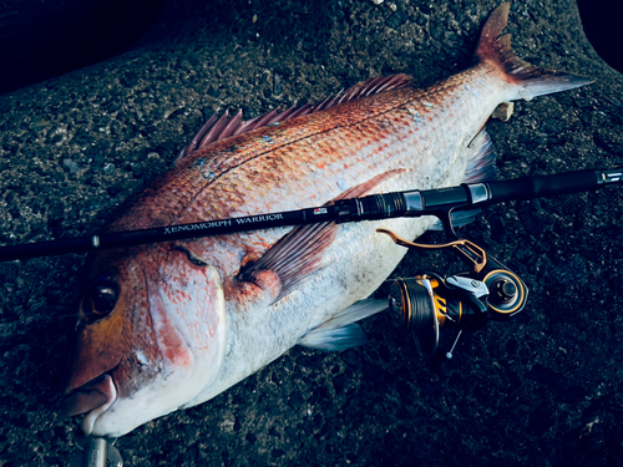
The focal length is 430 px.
Q1. How much is the width of the fishing reel at pixel (454, 297) in centimetres?
A1. 10.3

Q2. What is the longest measurement of the reel spool in centimetres?
A2. 6.1

Q3. What's the distance to the reel spool from the camera position in centimetres?
A3. 32.5

